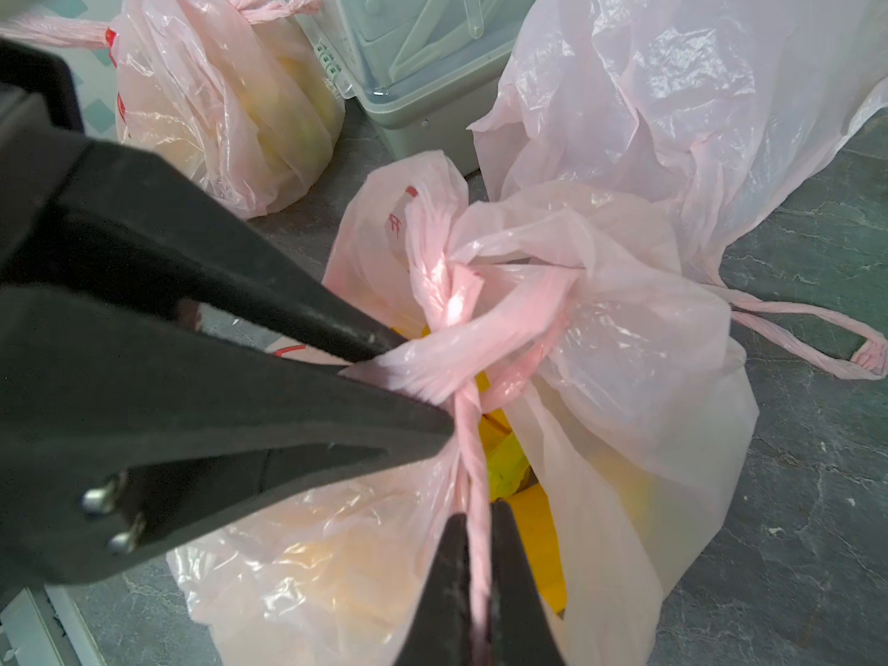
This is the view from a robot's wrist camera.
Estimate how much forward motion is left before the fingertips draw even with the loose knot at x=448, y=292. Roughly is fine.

about 40 mm

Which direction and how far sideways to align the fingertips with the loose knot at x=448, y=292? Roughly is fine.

left: 8 mm

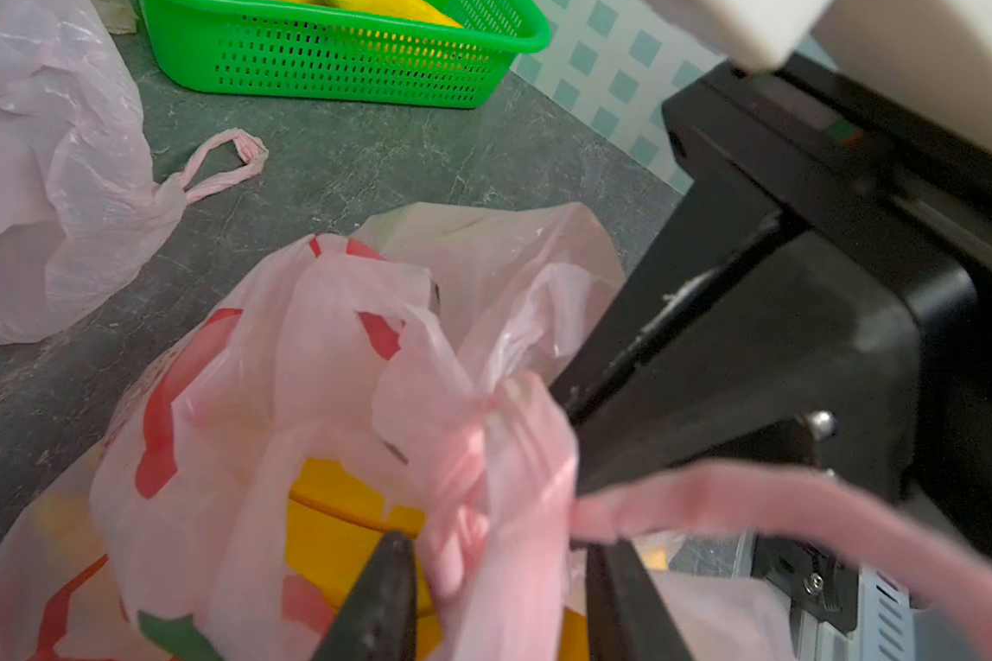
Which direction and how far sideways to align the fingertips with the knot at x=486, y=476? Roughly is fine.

left: 2 mm

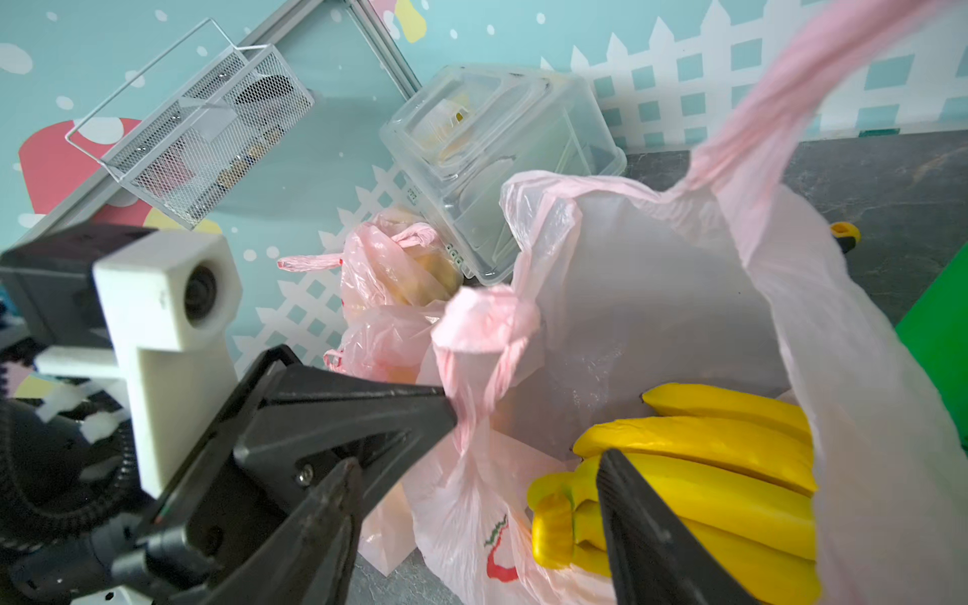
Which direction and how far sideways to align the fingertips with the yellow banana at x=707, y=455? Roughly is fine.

right: 138 mm

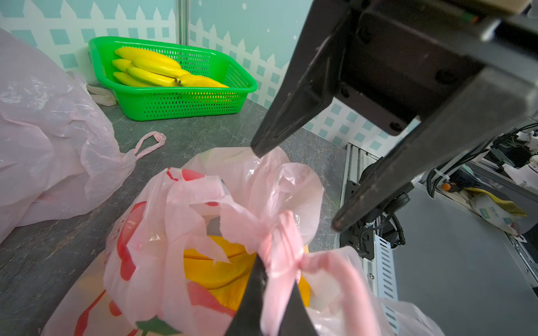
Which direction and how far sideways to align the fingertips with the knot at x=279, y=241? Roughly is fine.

right: 4 mm

